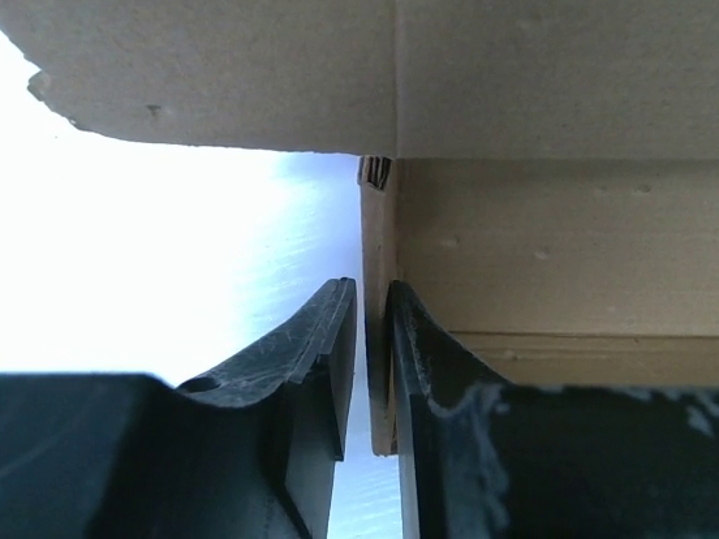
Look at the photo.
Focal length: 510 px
Q1. Left or right of the claw is the box @ 590,44?
A1. right

